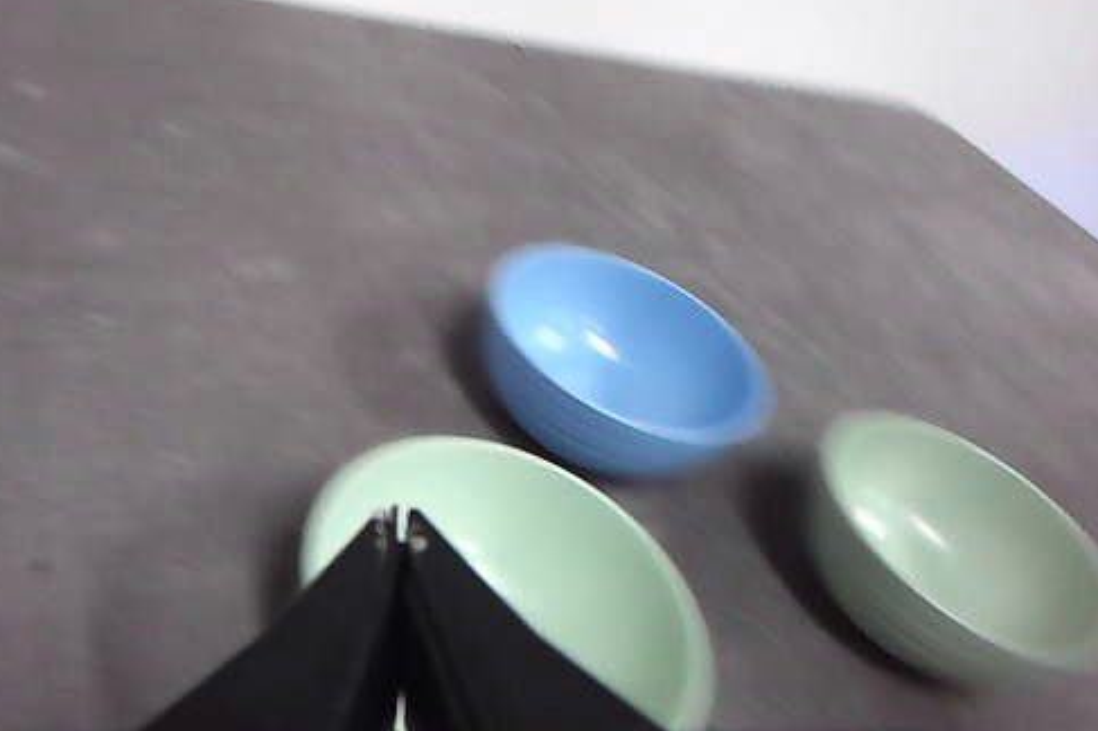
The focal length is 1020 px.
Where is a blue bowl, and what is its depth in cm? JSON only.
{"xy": [614, 364], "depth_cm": 53.1}
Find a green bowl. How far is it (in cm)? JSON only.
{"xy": [959, 567], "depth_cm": 50.8}
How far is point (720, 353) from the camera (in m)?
0.512
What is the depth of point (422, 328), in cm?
52.5
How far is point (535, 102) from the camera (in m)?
0.807
